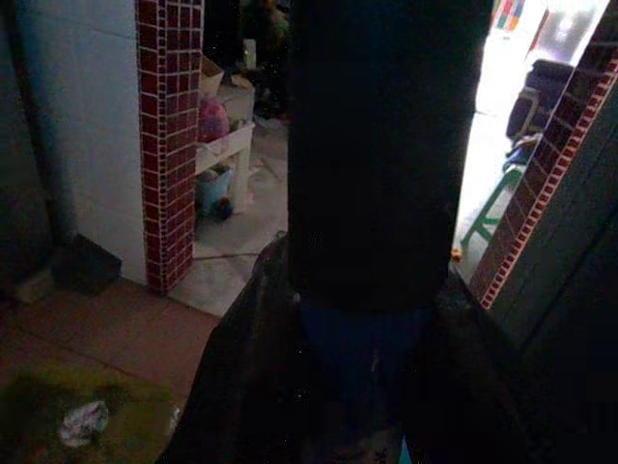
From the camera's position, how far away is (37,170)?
1004 millimetres

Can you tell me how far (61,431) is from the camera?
2.353 ft

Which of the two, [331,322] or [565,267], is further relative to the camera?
[565,267]

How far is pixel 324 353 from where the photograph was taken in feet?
0.214

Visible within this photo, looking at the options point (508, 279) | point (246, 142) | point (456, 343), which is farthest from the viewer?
point (246, 142)

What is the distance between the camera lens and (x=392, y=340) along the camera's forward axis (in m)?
0.064

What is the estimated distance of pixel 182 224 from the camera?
116.1 cm

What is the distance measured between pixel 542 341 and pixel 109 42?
1.191 metres

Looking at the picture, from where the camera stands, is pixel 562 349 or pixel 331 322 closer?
pixel 331 322

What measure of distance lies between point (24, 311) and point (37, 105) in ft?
1.800

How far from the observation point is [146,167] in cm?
99.2

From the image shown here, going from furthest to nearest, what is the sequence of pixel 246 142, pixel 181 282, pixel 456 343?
pixel 246 142 > pixel 181 282 > pixel 456 343

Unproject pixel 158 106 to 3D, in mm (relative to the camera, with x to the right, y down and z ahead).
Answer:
(-346, -279, 904)

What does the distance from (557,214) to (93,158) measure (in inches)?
44.20

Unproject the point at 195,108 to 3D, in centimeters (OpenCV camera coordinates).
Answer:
(-30.3, -31.8, 104.7)

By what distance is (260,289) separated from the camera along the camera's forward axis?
0.226 ft

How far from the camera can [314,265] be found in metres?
0.061

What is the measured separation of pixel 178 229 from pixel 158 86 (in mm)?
423

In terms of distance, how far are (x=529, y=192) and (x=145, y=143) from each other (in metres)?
0.905

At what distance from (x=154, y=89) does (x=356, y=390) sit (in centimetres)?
95.8

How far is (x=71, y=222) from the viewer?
3.924ft

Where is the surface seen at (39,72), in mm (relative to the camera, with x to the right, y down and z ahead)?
(-679, -389, 988)

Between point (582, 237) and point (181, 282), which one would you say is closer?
point (582, 237)
